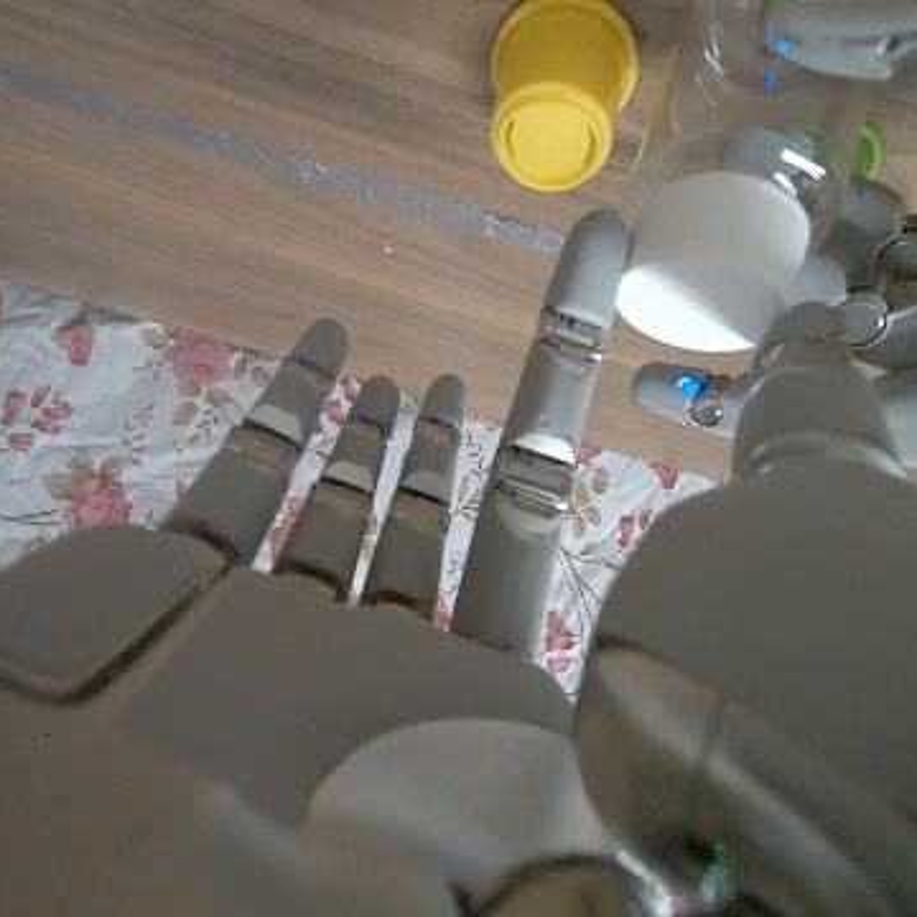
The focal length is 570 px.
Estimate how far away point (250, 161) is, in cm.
29.7
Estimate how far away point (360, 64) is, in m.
0.23
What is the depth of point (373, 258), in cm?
35.2
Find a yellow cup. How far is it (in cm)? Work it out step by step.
Location: (564, 59)
Endpoints: (495, 96), (627, 96)
Span in the image = 627 − 495 = 132 px
Actual span ≈ 4.7 cm
Distance = focal length × actual span ÷ span in the image = 570 × 4.7 ÷ 132 = 20.3 cm
